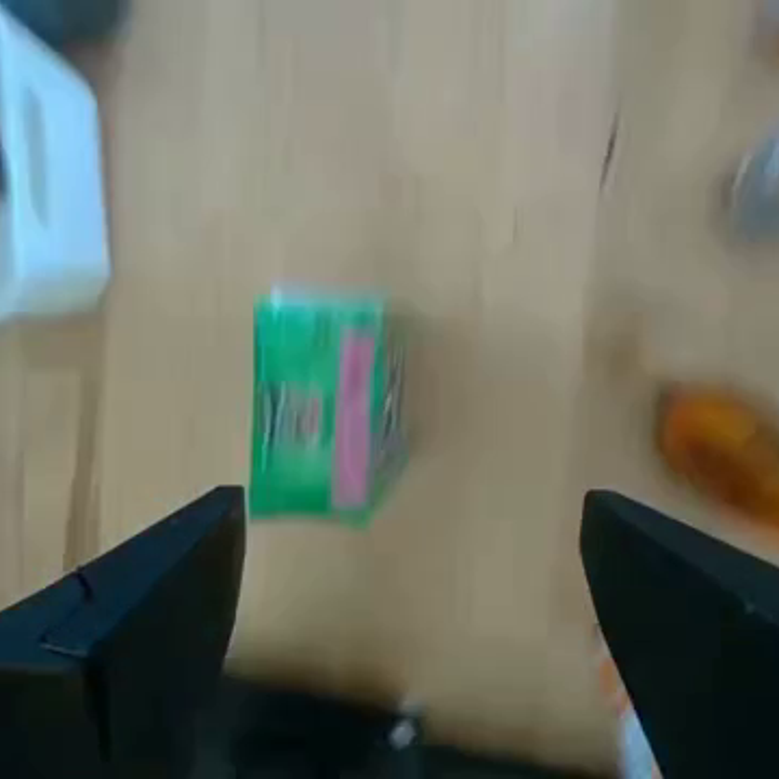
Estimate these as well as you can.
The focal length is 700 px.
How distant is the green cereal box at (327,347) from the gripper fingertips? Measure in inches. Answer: 4.4
